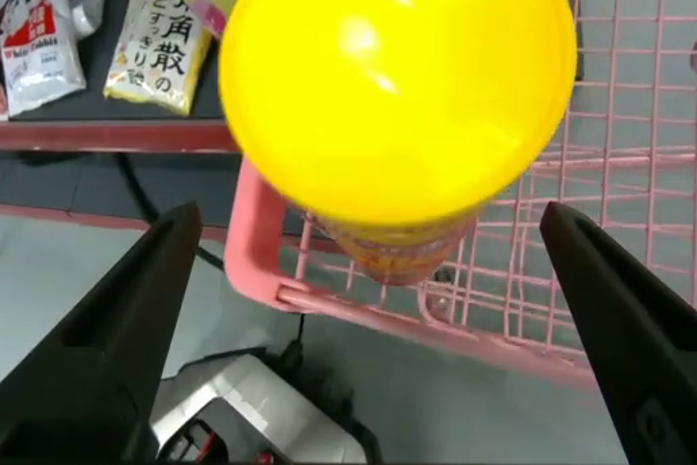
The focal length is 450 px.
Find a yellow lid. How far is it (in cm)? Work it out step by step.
Pixel: (399, 83)
Edges: (223, 108), (565, 108)
Size in the image = 565 - 223 = 342 px
Real size: about 6.6 cm
Depth = focal length * real size / size in the image = 450 * 6.6 / 342 = 8.7 cm
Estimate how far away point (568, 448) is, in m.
0.758
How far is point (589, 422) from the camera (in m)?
0.753
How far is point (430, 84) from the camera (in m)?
0.080
